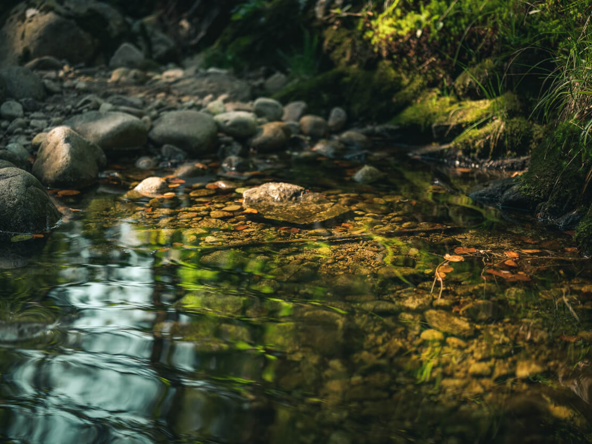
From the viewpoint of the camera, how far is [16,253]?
2.74 meters

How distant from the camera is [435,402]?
63.1 inches

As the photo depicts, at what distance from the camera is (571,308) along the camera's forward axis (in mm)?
2169

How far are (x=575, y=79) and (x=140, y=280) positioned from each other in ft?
8.71

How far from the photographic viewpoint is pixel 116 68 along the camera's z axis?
26.2 feet

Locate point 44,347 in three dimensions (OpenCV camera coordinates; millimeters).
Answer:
(-952, 475, 1860)

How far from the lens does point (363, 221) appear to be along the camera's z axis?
10.7ft

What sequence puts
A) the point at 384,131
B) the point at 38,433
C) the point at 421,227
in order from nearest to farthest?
the point at 38,433 < the point at 421,227 < the point at 384,131

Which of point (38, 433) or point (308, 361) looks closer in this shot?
point (38, 433)

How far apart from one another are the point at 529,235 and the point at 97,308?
8.07 ft

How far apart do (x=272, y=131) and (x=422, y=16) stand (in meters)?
2.09

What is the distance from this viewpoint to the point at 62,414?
1.53m

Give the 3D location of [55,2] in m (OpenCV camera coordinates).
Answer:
(-3.93, -3.58, 8.02)

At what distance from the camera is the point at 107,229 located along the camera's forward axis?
3.12m

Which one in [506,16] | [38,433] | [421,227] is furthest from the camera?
[506,16]

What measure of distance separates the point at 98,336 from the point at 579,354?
6.05ft

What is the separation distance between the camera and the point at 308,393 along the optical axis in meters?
1.65

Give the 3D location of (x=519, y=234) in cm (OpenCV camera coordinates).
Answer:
(136, 8, 301)

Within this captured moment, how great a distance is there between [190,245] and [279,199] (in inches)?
38.3

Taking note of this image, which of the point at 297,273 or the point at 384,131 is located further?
the point at 384,131

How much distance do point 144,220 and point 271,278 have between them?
4.20ft

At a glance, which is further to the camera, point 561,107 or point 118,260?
point 561,107

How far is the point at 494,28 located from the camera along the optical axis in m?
4.94
